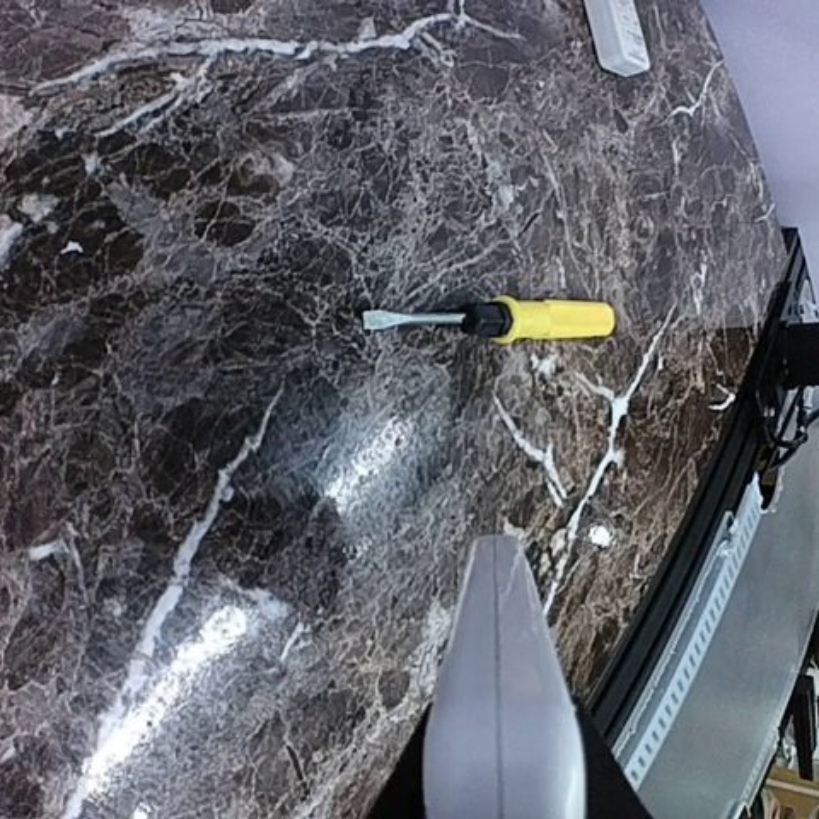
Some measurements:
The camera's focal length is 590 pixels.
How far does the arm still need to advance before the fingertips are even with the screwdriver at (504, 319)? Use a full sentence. To be level with the screwdriver at (504, 319), the gripper must still advance 15.9cm.
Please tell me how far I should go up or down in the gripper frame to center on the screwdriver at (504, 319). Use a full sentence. The up/down move of the end effector in its own frame that lines it up with the screwdriver at (504, 319) is 2.8cm up.
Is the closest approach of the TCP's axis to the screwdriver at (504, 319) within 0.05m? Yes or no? Yes
